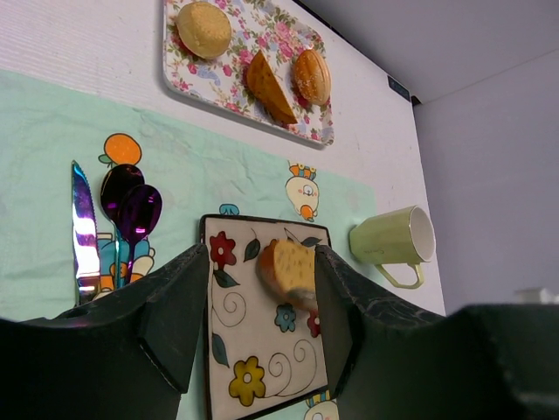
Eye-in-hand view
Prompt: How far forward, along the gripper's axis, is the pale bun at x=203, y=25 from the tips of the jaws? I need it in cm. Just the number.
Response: 32.1

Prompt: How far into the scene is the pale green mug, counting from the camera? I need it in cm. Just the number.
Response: 48.0

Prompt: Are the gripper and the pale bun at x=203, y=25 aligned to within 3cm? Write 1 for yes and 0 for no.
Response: 0

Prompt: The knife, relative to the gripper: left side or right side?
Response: left

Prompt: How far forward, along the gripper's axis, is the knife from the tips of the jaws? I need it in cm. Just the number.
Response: 7.5

